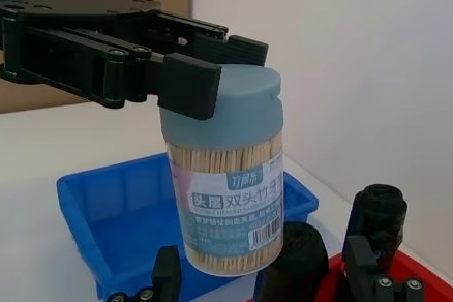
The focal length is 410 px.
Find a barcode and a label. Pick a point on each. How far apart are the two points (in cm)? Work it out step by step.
Barcode: pixel (266, 234), depth ≈ 17.2 cm
Label: pixel (231, 211), depth ≈ 16.1 cm
Difference across the image ≈ 1.9 cm
Depth difference = 17.2 − 16.1 = 1.1 cm
Distance = √(difference across the image² + depth difference²) = √(1.9² + 1.1²) = 2.2 cm
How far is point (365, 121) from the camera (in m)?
0.524
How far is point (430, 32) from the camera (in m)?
0.426
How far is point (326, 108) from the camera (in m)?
0.581
